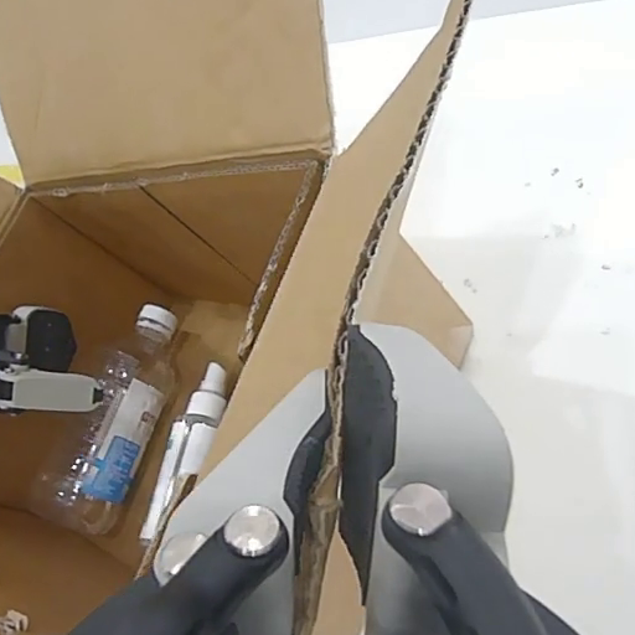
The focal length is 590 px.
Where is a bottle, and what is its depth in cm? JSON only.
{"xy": [98, 480], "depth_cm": 40.1}
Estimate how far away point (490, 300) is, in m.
0.325
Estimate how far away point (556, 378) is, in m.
0.287
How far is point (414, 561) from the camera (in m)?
0.078
